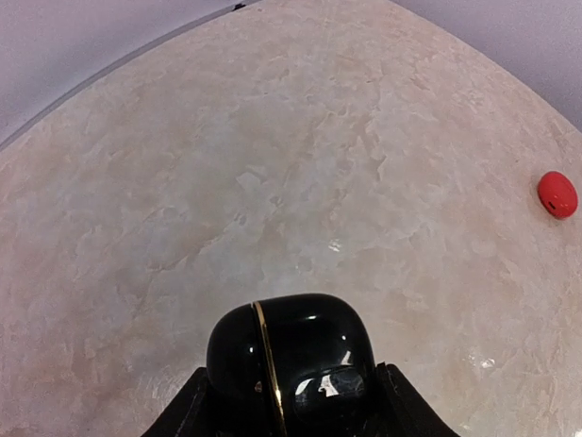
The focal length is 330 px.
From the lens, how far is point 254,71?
29.6 centimetres

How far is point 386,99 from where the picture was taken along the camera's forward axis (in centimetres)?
29.6

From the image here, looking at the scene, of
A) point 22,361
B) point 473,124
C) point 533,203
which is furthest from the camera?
point 473,124

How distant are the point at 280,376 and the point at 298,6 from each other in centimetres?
43.9

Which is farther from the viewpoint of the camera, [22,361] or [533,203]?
[533,203]

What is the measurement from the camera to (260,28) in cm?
33.8

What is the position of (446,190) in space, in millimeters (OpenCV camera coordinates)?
(126, -23, 251)

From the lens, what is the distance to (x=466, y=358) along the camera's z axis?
18.7 centimetres

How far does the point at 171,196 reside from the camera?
222 millimetres

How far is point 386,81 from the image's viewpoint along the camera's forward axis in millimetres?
311

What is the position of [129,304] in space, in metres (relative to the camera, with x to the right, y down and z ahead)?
(-0.099, 0.052, 0.183)

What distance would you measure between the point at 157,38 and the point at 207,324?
1.078ft

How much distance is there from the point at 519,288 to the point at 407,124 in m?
0.172

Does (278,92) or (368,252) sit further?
(278,92)

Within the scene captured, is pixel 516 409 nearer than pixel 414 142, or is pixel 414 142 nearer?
pixel 516 409

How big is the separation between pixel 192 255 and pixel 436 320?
16.3cm

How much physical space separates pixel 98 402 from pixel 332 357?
0.162 meters

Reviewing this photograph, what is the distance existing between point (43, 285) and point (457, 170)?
0.333 meters

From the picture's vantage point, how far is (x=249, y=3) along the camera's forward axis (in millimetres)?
381

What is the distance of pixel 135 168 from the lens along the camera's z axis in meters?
0.230

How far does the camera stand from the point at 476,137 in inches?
11.38

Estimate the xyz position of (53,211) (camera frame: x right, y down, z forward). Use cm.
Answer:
(-17.7, -0.5, 20.5)

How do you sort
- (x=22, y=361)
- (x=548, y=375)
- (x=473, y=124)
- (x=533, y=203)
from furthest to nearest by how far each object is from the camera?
(x=473, y=124) → (x=533, y=203) → (x=548, y=375) → (x=22, y=361)
